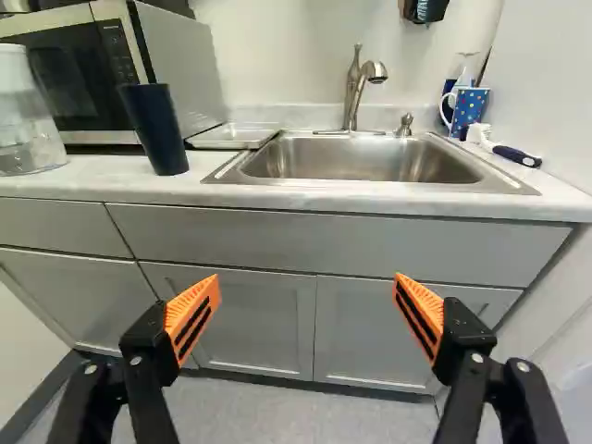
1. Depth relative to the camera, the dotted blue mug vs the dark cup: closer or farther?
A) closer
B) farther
B) farther
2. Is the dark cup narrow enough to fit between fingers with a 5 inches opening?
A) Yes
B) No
A) Yes
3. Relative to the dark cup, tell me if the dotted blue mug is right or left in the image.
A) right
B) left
A) right
